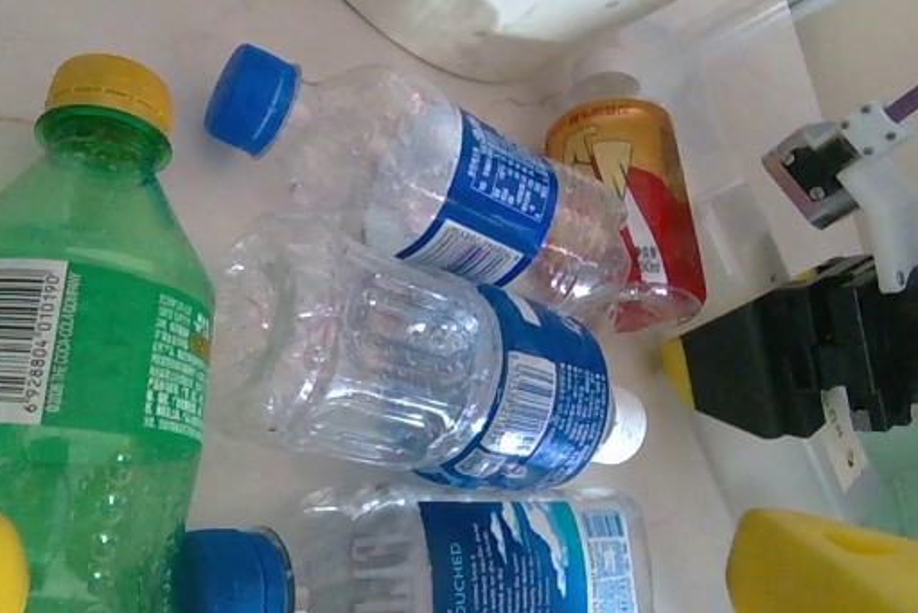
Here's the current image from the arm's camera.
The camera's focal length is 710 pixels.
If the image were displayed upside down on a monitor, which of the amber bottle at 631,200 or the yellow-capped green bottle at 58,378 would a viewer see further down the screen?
the amber bottle
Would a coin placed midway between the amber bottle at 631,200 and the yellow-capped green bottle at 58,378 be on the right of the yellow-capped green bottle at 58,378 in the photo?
yes
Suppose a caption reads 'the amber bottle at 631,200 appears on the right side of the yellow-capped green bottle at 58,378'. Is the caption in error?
no
